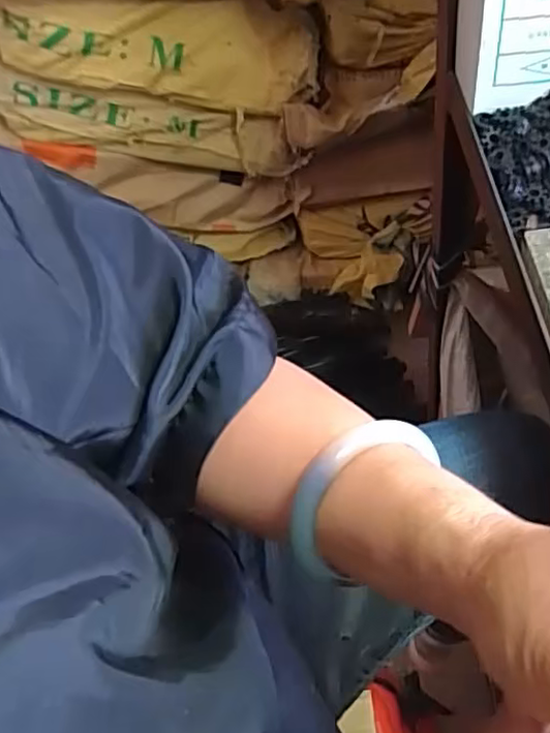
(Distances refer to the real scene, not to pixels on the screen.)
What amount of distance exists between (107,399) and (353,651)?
273 millimetres

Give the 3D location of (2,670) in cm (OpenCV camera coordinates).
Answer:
(-6.9, 8.1, 19.2)

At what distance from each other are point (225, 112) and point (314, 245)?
0.354 m

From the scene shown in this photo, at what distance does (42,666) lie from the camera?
0.199 meters

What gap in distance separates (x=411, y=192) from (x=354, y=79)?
0.838 feet

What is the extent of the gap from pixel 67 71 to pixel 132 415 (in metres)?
0.939

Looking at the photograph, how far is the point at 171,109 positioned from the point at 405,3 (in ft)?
1.330

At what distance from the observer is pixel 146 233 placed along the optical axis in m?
0.289

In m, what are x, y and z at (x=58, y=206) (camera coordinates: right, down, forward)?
(-0.079, -0.062, 0.277)

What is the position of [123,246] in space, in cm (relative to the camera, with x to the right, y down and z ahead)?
(-5.8, -4.9, 28.8)

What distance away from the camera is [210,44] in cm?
101.6

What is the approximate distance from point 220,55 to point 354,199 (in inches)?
14.61

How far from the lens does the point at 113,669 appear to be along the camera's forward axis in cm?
20.8

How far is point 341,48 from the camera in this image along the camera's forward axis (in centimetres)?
102.0

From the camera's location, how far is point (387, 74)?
1.071 meters

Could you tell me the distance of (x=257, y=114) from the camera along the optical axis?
3.522ft

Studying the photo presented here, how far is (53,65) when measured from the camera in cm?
106.0

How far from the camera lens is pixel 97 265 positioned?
278mm
